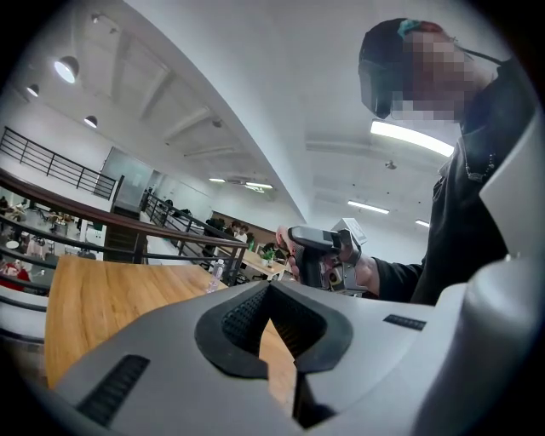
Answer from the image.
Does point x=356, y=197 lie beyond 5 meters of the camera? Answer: no
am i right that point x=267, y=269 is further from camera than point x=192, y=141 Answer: no
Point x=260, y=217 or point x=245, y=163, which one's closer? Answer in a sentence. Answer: Point x=245, y=163 is nearer the lens.
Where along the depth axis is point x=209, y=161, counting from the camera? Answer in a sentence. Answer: The camera is 4.69 meters from point x=209, y=161.
